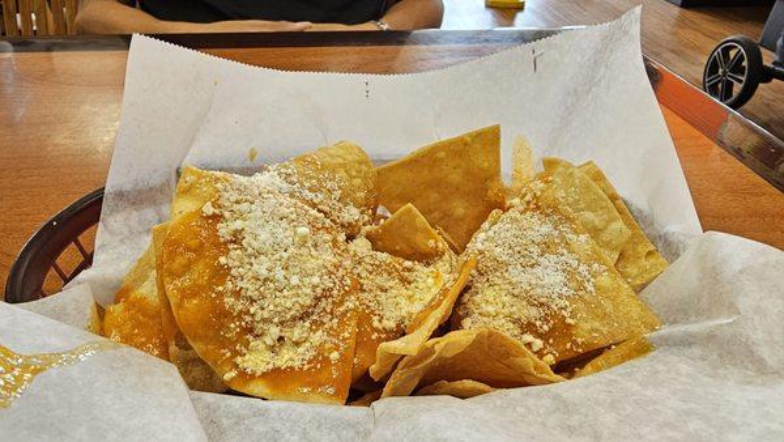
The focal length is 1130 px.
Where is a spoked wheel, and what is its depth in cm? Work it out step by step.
Location: (733, 71)
Edge pixels: (723, 102), (745, 37)
Apparent size = √((745 − 723)² + (102 − 37)²) = 69 px
Real size ≈ 26.0 cm
Depth = focal length × real size / apparent size = 1130 × 26.0 / 69 = 425.8 cm
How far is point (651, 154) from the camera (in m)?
2.424
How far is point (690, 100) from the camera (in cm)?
273.0
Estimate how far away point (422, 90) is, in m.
2.611
